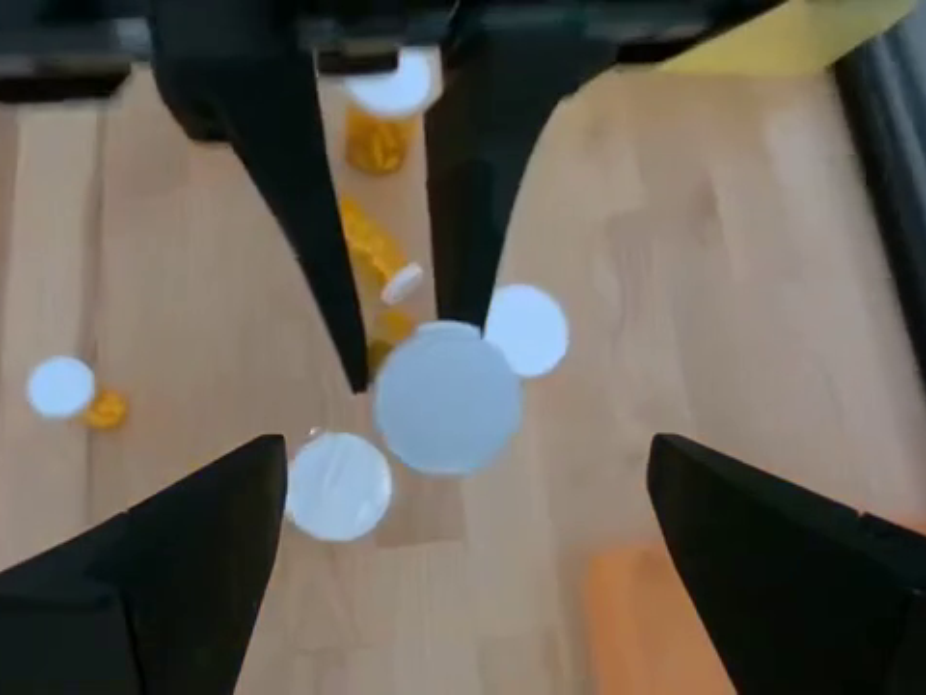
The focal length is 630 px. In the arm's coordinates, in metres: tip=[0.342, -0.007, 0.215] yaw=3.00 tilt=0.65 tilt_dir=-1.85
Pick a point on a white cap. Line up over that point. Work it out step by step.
White cap: at (340, 489)
Spot straight below the gripper: (464, 457)
Error right in the picture ≈ -0.021 m
Error up in the picture ≈ 0.006 m (measured in the arm's xy plane; from this camera angle, the point appears below the landing spot)
Picture right, in the arm's axes = (cos(yaw), sin(yaw)) = (cos(3.00), sin(3.00)) = (-0.990, 0.141)
Picture up, in the arm's axes = (-sin(yaw), cos(yaw)) = (-0.141, -0.990)
Move = error right × picture right + error up × picture up = -0.021 × (-0.990, 0.141) + 0.006 × (-0.141, -0.990) = (0.020, -0.009) m
New position = tip + move = (0.342, -0.007) + (0.020, -0.009) = (0.362, -0.016) m
Distance to move = √(0.020² + (-0.009)²) = 0.022 m
Lined up before moving (within 0.02 m)? 0.022 ≥ 0.02, so no
